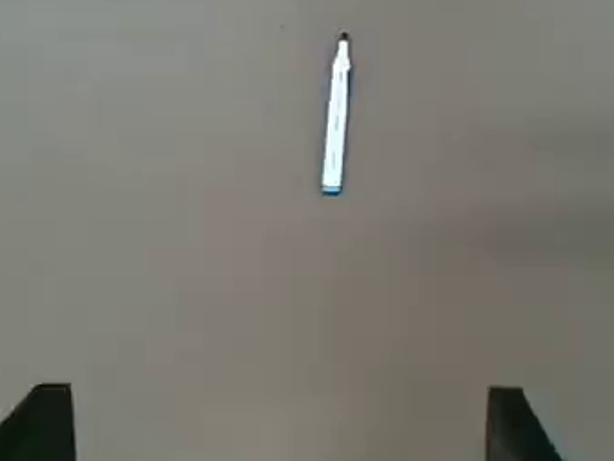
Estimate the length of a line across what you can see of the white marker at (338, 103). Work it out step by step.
True span ≈ 13.7 cm
Edges: (331, 196), (344, 34)
Apparent span = √((344 − 331)² + (196 − 34)²) = 163 px
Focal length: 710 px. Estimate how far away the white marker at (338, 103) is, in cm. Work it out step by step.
Depth = focal length × true span ÷ apparent span = 710 × 13.7 ÷ 163 = 59.7 cm
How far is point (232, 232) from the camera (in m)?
0.62
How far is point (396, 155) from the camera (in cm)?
60.7
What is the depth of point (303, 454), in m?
0.65
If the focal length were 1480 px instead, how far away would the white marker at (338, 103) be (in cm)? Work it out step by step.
Depth = focal length × true span ÷ apparent span = 1480 × 13.7 ÷ 163 = 124.4 cm
